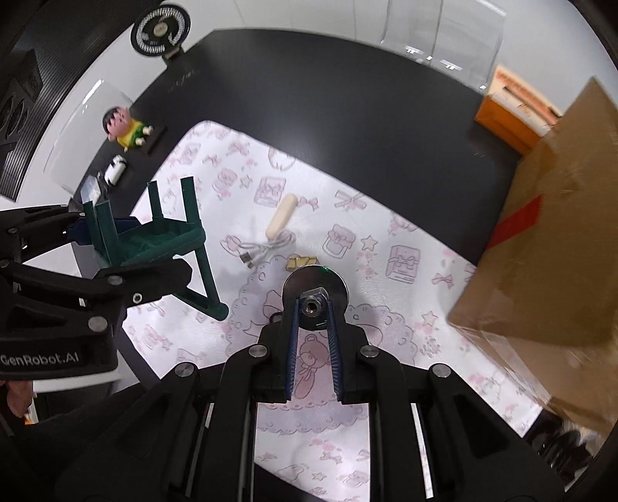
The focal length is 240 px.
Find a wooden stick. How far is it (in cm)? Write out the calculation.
Pixel: (281, 216)
Edge pixels: (268, 240), (293, 194)
Apparent size = sqrt((293 - 268)^2 + (240 - 194)^2) = 52 px
Physical size ≈ 6.6 cm
Distance = focal length * physical size / apparent size = 240 * 6.6 / 52 = 30.5 cm
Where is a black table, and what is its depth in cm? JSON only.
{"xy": [347, 96], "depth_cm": 32.4}
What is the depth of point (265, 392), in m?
0.07
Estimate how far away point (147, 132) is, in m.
0.38
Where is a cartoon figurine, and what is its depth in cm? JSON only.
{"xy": [123, 128], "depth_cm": 34.9}
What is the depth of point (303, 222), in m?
0.29
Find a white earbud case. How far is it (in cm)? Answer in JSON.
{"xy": [115, 172], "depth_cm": 36.3}
